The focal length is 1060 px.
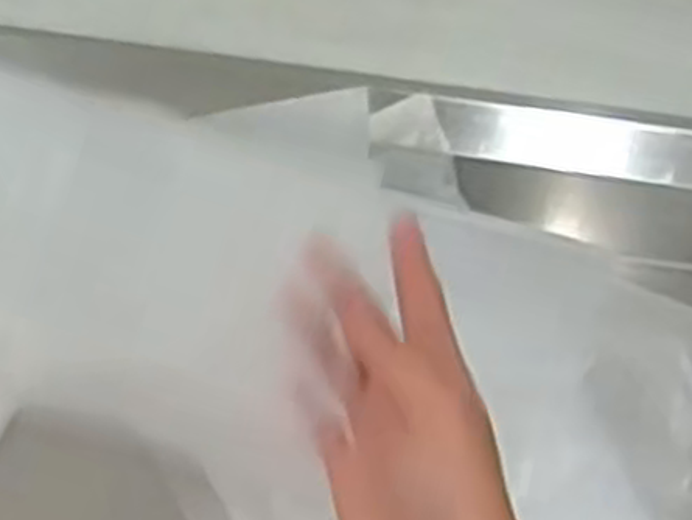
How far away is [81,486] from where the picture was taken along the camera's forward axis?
0.637 meters

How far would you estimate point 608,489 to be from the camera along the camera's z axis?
627 mm

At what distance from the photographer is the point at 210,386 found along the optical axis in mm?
642

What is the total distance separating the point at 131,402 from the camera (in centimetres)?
64.9

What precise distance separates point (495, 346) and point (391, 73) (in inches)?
8.39

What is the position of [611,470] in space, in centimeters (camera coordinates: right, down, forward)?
(14.4, 11.5, 63.0)

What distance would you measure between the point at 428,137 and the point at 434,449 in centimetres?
36.0

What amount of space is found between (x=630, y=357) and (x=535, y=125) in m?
0.178

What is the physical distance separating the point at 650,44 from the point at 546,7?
7.0cm

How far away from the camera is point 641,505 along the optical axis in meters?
0.625

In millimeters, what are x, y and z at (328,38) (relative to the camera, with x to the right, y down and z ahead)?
(-12, -154, 732)

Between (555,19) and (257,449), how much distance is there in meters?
0.323

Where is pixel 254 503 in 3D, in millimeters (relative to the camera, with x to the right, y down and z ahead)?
(-55, 140, 631)

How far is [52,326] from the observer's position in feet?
2.065

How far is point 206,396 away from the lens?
642 millimetres

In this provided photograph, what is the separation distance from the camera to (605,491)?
24.67 inches

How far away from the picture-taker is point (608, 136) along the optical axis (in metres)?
0.740
